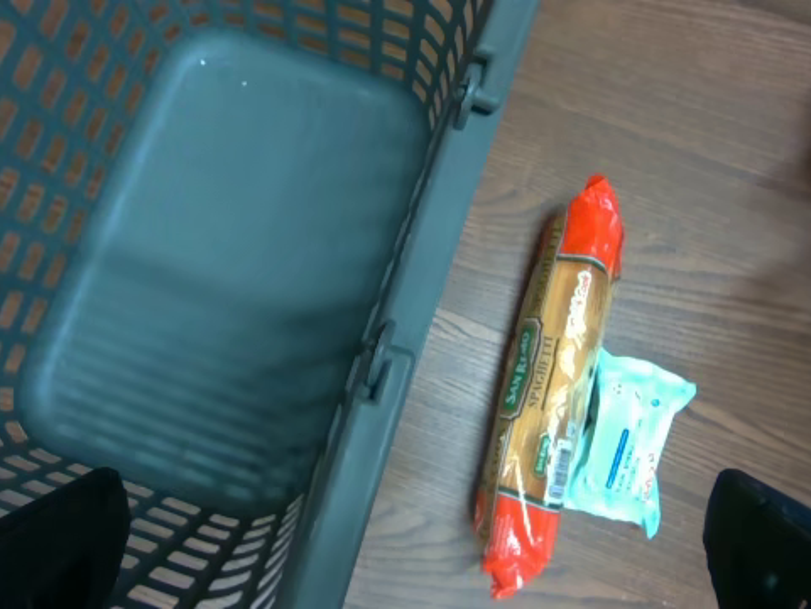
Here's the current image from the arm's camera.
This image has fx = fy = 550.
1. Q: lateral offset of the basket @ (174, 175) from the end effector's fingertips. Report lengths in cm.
left: 18.9 cm
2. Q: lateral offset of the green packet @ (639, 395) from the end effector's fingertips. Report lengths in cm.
right: 17.9 cm
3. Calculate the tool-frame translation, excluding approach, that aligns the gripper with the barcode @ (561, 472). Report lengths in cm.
right: 10.8 cm, down: 20.4 cm
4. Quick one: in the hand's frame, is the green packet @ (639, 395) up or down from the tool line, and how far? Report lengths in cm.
down: 17.6 cm
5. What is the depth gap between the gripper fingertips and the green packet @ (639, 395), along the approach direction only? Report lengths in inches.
11.0 in
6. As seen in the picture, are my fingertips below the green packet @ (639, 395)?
yes
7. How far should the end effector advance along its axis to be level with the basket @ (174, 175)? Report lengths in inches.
14.6 in
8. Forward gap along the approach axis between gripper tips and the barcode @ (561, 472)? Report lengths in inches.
8.9 in
